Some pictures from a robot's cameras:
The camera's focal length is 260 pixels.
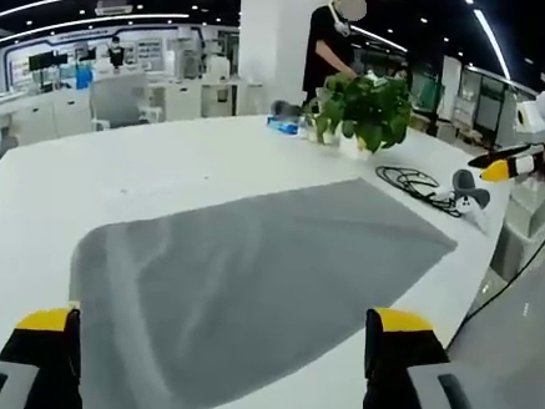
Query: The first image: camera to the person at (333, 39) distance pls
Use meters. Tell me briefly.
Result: Looks like 1.53 metres.
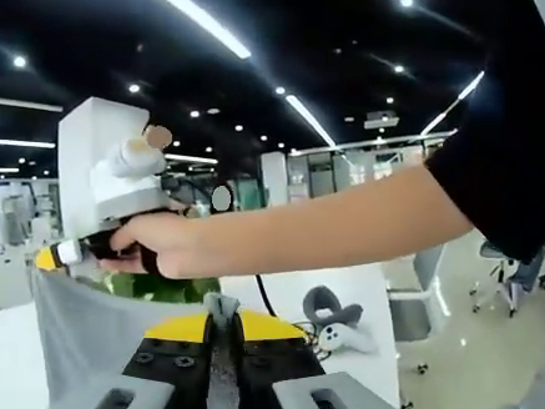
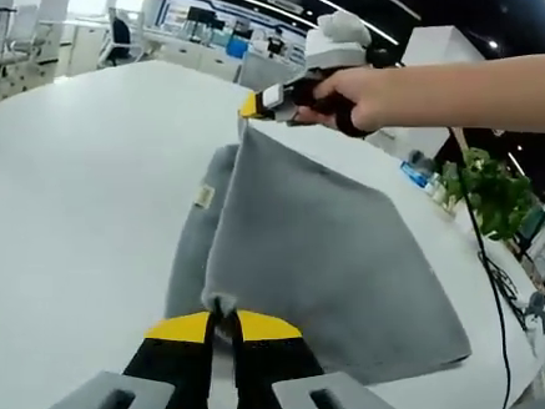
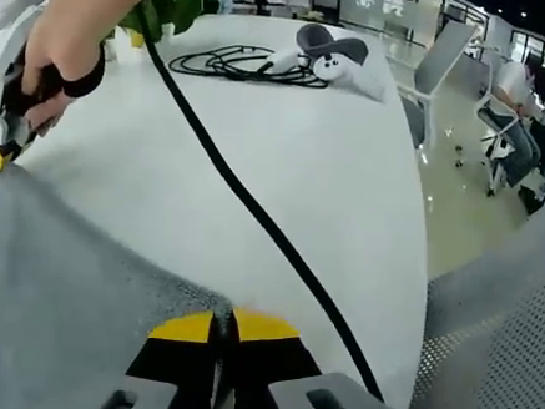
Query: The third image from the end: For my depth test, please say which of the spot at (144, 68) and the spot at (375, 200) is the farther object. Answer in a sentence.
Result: The farther one is the spot at (144, 68).
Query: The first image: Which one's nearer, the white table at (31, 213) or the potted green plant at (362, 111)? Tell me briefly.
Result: The white table, I think.
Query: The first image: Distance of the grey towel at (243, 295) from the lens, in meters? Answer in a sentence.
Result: The depth is 0.33 metres.
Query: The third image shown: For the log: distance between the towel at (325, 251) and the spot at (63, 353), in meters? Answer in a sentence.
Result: They're about 0.24 metres apart.
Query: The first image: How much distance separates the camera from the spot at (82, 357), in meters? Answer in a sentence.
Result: That's 0.20 metres.
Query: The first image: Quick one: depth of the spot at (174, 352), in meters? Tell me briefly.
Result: Approximately 0.24 metres.
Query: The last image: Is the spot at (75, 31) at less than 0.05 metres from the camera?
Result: No
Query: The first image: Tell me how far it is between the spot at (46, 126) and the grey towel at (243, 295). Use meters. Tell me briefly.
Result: Around 2.69 metres, point to point.
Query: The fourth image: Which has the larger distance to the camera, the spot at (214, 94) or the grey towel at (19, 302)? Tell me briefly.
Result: Farther: the spot at (214, 94)
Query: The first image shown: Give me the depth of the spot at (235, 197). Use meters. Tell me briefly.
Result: Depth: 0.55 metres.
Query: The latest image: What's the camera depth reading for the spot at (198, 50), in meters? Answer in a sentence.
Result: That's 0.55 metres.
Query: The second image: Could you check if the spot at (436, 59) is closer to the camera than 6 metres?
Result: Yes
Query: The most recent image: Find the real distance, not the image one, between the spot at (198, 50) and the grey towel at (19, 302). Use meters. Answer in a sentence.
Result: That's roughly 0.63 metres.
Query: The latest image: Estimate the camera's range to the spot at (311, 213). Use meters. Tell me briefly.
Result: Looks like 0.21 metres.
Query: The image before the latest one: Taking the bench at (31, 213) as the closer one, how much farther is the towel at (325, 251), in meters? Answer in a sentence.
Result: Depth difference is 0.13 metres.
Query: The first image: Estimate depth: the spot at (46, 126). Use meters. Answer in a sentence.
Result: It's 1.77 metres away.
